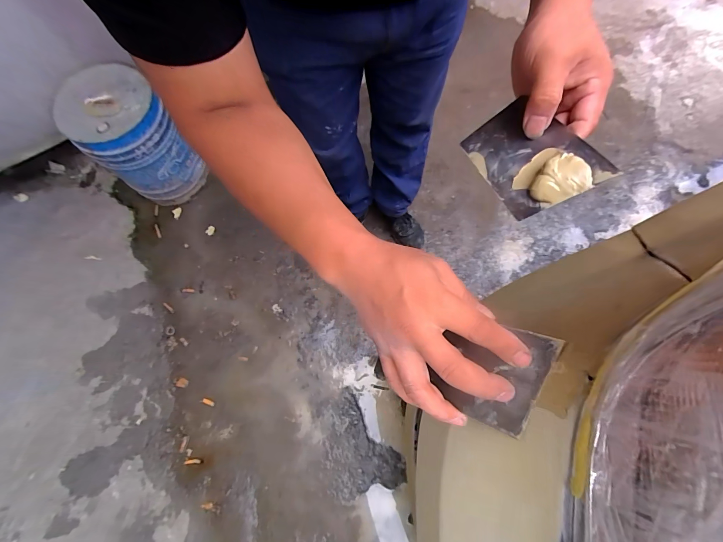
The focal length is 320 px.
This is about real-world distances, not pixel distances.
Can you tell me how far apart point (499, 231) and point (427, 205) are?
0.275 m

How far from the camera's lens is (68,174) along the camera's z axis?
127.2 centimetres

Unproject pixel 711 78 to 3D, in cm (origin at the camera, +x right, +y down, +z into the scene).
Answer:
(149.3, -82.2, 135.0)

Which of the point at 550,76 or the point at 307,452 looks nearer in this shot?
the point at 550,76

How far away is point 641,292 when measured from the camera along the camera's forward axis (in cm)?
21.7

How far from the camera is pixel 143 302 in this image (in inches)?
43.21

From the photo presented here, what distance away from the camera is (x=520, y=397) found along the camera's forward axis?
22.7 centimetres

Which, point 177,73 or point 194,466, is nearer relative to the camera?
point 177,73

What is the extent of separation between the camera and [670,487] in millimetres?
129

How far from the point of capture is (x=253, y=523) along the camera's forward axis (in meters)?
0.909

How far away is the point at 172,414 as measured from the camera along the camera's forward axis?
1001 mm

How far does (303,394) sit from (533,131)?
947 millimetres

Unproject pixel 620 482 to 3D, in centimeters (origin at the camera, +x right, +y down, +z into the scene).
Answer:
(15.2, 12.4, 18.5)

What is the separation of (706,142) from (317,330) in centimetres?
168.1

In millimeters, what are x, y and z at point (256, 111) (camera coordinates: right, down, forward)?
(-96, -146, 288)

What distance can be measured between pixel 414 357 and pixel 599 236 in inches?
47.54

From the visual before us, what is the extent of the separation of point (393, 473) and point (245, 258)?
845mm

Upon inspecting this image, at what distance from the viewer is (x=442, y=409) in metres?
0.235

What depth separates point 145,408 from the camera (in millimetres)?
1001

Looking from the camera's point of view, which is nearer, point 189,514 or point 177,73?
point 177,73

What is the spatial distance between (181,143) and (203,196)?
8.56 inches
